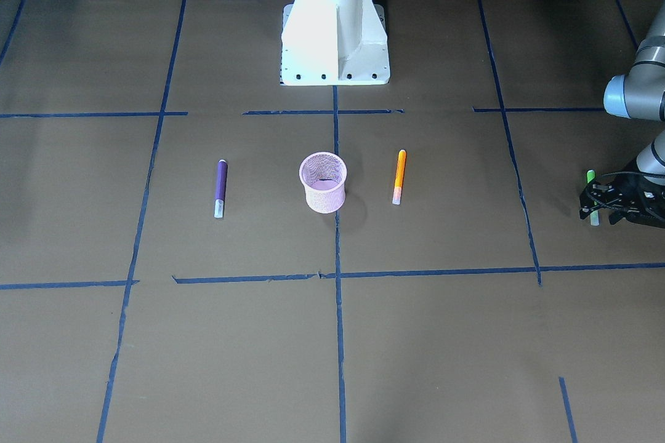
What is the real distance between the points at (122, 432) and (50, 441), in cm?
11.6
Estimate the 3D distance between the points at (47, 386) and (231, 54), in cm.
80.4
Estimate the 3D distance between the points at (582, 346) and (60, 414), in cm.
93.2
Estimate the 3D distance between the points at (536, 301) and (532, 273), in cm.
5.7
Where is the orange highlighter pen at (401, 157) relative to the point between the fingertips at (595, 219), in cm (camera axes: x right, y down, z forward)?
-40.3, -13.8, 5.0
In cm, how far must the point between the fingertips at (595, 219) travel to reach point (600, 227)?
2.5
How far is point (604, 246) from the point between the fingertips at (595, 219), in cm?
5.9
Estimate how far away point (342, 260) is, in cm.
84.7
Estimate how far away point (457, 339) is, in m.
0.793
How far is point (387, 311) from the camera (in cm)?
81.1
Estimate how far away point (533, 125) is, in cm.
101.2
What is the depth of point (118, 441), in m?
0.704
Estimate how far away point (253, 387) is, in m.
0.749
